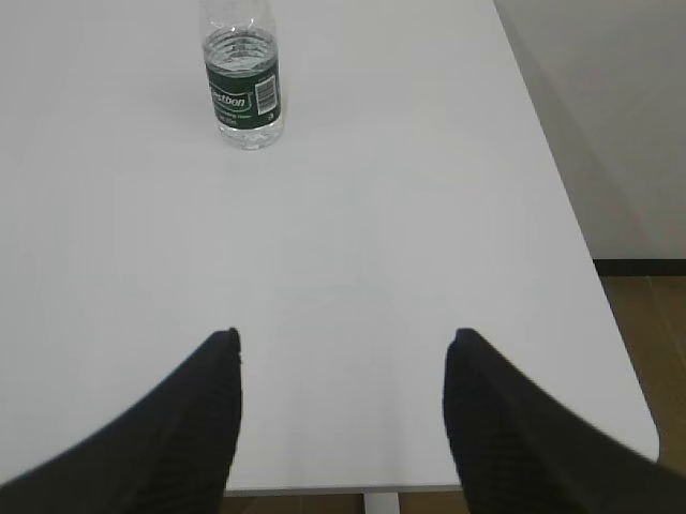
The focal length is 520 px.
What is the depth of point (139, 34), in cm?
55.4
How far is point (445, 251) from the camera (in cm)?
39.8
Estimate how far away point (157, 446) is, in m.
0.07
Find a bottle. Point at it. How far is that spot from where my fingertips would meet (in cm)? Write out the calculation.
Where the fingertips would meet: pixel (340, 346), depth ~ 12.1 cm
Bottle: pixel (243, 78), depth ~ 39.5 cm
Ahead = object depth - fingertip depth = 39.5 - 12.1 = 27.4 cm
Right of the fingertips ~ -7.5 cm
Down from the fingertips ~ -14.4 cm
Straight-line distance = sqrt(ahead**2 + right**2 + down**2) = sqrt(27.4**2 + (-7.5)**2 + (-14.4)**2) = 31.8 cm
